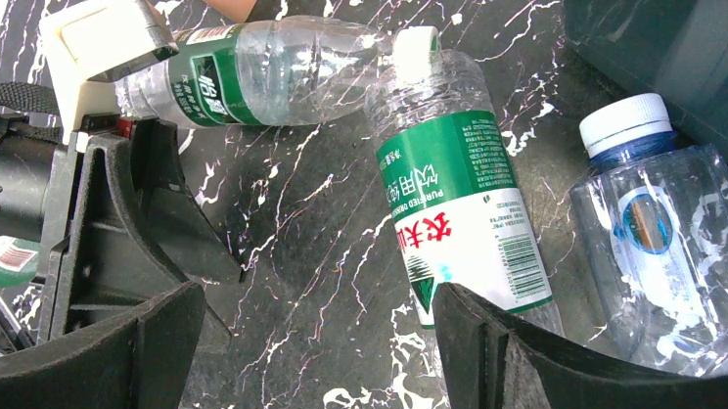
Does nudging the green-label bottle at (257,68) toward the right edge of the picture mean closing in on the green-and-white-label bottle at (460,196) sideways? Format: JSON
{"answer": "yes"}
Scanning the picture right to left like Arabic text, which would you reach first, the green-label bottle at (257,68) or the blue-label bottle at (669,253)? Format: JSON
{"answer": "the blue-label bottle"}
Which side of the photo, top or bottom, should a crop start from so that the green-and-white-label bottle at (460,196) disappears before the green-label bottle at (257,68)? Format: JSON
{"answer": "bottom"}
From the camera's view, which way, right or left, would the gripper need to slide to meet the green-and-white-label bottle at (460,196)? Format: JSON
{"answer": "right"}
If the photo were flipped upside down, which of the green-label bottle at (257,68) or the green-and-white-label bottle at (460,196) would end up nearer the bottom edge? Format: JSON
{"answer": "the green-label bottle"}
